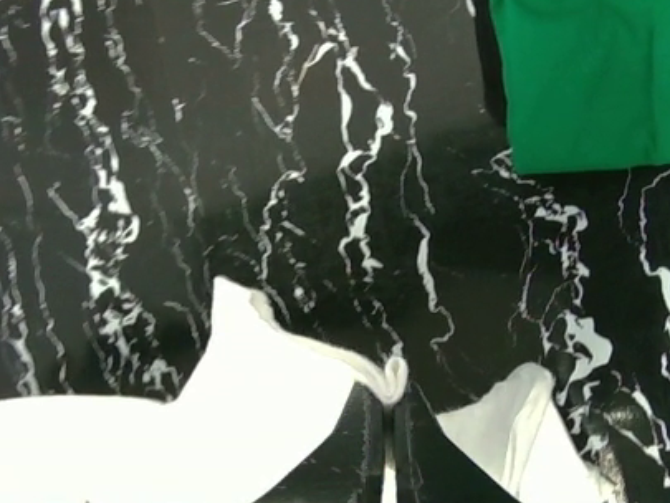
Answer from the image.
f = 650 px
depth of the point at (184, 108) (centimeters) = 49.5
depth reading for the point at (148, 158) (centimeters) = 50.8
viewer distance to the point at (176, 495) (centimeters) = 47.8
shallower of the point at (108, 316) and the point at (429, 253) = point at (429, 253)
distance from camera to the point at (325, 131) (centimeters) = 45.1
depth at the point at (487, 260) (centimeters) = 40.6
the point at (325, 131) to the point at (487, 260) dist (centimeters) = 14.1
